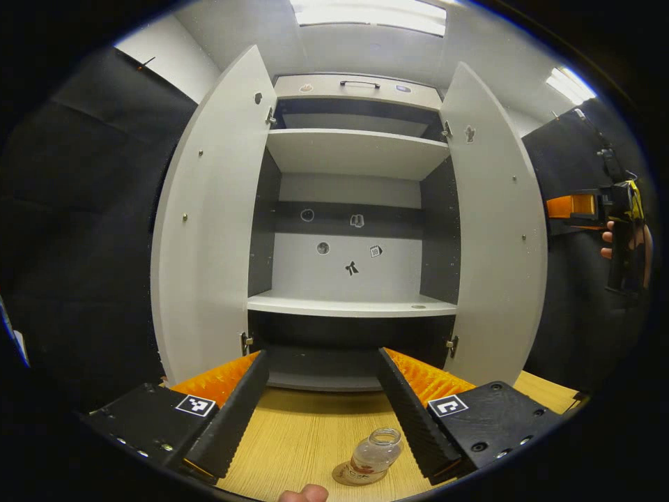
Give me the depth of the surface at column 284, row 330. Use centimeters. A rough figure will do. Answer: ~63 centimeters.
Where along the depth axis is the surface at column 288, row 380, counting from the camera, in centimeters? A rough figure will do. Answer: ~40 centimeters.
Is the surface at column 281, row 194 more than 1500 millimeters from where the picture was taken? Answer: No.
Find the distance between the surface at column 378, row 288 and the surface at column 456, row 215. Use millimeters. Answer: ~348 millimeters.
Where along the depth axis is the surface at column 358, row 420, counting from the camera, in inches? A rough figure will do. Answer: ~15 inches.
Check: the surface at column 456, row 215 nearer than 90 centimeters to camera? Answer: Yes.
